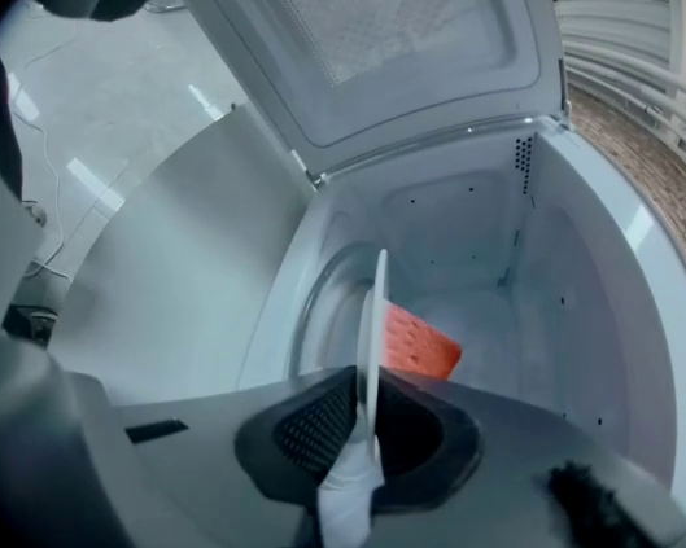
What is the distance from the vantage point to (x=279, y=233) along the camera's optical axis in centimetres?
17.1

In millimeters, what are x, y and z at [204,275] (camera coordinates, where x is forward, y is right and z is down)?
(119, -92, 1)

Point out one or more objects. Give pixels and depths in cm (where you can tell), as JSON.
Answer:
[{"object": "watermelon slice", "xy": [419, 343], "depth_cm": 13.4}, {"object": "plate", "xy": [375, 312]}]

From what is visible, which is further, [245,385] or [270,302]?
[270,302]

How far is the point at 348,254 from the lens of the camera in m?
0.17

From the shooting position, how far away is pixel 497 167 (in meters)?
0.12

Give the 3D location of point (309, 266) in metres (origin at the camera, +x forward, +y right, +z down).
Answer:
(0.137, -0.024, -0.005)

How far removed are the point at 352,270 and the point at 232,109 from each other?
0.18m

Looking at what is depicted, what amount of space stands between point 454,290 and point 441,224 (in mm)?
158

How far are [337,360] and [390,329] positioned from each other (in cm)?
5.4

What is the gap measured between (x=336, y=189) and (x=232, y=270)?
0.12m

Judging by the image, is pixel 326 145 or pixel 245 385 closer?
pixel 245 385

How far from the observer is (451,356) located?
13.1 centimetres

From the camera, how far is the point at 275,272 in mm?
165

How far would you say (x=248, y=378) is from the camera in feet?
0.35

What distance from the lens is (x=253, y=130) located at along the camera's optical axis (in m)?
0.15

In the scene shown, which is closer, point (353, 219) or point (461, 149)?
point (461, 149)

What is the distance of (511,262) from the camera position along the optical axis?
21.1cm
